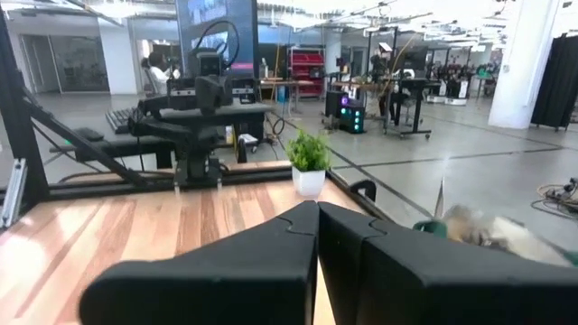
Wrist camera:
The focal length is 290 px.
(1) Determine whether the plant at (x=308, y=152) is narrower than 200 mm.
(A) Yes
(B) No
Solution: A
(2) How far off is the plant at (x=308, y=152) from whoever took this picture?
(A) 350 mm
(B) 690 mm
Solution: B
